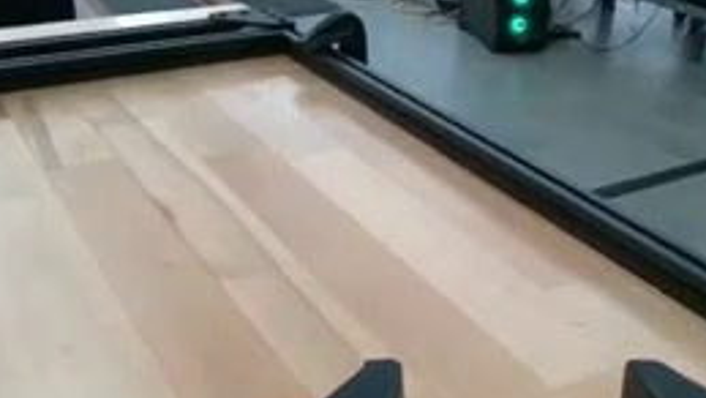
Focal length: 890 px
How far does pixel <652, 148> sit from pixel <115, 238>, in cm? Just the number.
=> 260.0
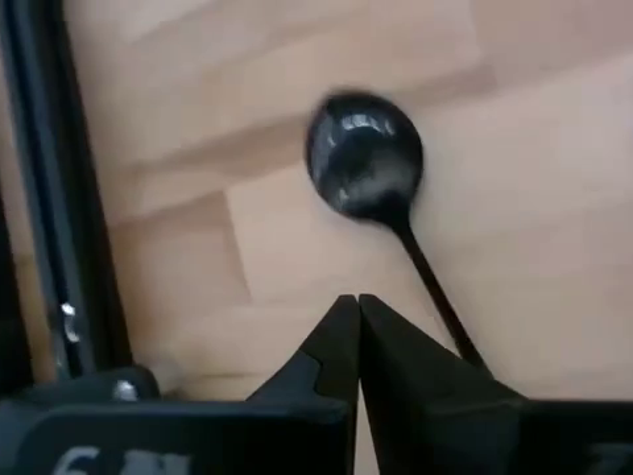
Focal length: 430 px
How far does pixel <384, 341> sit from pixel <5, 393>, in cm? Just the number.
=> 18.9
